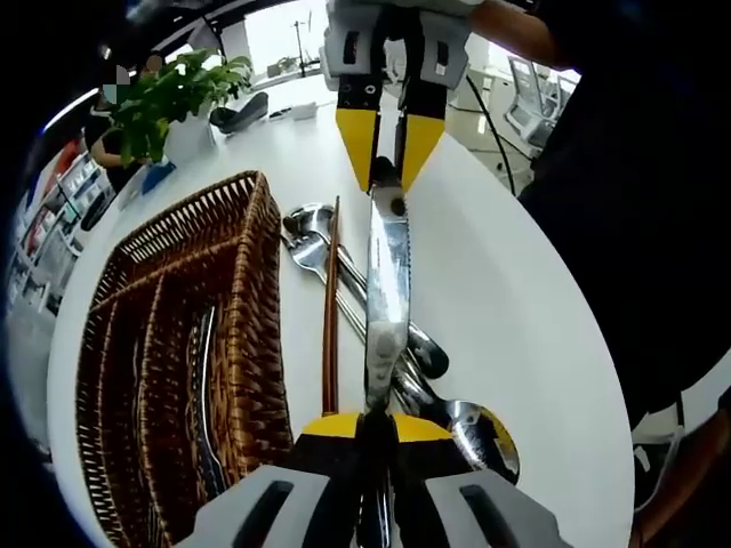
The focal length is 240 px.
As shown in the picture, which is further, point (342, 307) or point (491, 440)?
point (342, 307)

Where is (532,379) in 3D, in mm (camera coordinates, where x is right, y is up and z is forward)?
(101, -55, 128)

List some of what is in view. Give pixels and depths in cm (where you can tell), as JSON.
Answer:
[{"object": "brown chopstick", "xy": [330, 308], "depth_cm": 15.4}, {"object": "table knife", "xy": [385, 285]}, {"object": "utensil", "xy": [203, 377], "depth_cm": 12.7}, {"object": "white table", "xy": [501, 297], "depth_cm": 16.0}]

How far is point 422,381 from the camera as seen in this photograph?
0.423 ft

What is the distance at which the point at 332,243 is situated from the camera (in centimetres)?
17.5

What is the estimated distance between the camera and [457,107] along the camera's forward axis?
1.926 m

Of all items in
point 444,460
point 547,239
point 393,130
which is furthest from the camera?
point 393,130

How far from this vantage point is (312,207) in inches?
8.33

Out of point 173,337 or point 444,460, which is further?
point 173,337

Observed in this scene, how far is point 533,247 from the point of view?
18.4cm

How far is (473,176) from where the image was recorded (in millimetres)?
241

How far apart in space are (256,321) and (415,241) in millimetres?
131

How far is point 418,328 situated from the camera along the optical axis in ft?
0.491

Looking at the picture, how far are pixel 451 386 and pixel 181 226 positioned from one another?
29.8 cm

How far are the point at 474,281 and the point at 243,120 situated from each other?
2.054 feet

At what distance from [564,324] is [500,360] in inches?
2.69

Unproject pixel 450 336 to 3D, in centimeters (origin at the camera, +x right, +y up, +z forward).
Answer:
(4.6, -2.6, 14.8)

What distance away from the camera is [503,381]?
0.425 feet
